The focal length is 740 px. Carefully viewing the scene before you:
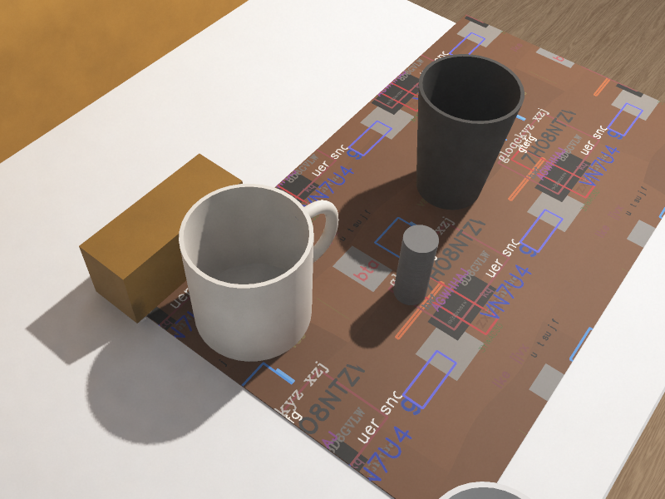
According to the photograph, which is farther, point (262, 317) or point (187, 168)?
point (187, 168)

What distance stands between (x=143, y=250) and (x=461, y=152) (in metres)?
0.257

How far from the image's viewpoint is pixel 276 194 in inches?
20.93

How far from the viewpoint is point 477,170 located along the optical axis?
60.8 centimetres

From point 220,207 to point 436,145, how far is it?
181mm

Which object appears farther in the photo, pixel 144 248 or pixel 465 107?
pixel 465 107

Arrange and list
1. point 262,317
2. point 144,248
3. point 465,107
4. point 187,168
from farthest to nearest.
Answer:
point 465,107, point 187,168, point 144,248, point 262,317

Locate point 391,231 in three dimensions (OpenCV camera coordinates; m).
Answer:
(0.051, -0.015, 0.636)

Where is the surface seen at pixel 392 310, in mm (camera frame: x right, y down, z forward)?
(48, 48, 586)

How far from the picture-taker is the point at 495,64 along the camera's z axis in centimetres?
60.2

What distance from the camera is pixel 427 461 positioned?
0.511 meters

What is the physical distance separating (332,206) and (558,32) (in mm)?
1804

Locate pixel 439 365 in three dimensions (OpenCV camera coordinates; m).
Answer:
(0.080, 0.087, 0.558)

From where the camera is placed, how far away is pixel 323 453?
514 millimetres

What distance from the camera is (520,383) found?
1.807 ft

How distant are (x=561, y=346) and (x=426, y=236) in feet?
0.457

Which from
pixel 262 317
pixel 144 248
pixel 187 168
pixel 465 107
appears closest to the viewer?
pixel 262 317

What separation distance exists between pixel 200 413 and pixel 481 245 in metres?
0.271

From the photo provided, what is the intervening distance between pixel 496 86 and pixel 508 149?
104 mm

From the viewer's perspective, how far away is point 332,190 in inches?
26.08

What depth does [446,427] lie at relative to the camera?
527mm

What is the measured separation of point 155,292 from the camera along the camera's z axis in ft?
1.861
